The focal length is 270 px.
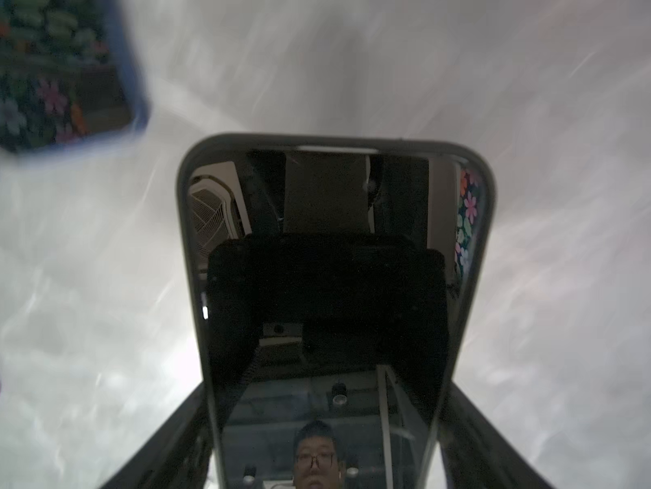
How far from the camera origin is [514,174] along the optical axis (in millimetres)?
131

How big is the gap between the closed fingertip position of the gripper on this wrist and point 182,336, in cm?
9.5

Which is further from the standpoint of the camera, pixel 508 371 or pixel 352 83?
pixel 508 371

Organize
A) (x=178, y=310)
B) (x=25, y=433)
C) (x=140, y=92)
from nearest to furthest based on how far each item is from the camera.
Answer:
1. (x=140, y=92)
2. (x=178, y=310)
3. (x=25, y=433)

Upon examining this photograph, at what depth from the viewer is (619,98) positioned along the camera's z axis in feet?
0.400

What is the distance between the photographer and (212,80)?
0.117 meters

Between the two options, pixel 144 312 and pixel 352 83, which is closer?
pixel 352 83

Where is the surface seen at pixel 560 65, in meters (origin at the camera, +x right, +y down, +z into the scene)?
(0.101, -0.073, 0.118)

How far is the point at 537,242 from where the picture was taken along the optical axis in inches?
5.51

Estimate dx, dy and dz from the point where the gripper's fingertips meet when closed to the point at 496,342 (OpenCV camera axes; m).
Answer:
(0.098, 0.003, 0.060)

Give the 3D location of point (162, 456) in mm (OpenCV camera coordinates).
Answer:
(-38, 46, 64)

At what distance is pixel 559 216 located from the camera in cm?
13.6

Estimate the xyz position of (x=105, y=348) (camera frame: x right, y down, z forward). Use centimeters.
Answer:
(-12.5, 5.5, 15.4)

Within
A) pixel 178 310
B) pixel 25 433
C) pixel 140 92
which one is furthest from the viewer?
pixel 25 433

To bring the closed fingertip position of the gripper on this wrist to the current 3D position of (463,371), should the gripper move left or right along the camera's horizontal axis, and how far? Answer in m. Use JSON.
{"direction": "right", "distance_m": 0.082}

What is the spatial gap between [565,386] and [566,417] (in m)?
0.021

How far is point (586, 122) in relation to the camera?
0.124m

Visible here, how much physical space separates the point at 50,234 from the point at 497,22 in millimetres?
228

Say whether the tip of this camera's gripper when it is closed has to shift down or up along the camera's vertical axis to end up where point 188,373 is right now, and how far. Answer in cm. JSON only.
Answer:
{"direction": "down", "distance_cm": 2.2}

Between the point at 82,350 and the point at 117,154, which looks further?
the point at 82,350

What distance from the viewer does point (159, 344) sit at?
15.3cm

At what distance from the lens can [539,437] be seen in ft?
0.570

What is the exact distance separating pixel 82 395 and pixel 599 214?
0.297 metres

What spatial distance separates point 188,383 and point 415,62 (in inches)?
7.73

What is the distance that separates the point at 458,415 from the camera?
0.080m

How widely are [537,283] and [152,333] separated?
0.210 meters

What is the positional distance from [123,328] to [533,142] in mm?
227
